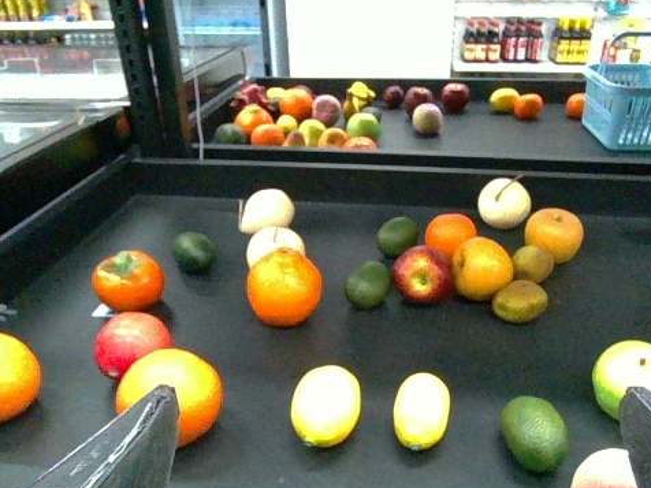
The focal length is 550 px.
Query: Looking at this frame, how far are the fingertips from the avocado located at <534, 432>? (in centimeters) No need to be exact. Spell it out.
Result: forty-four centimetres
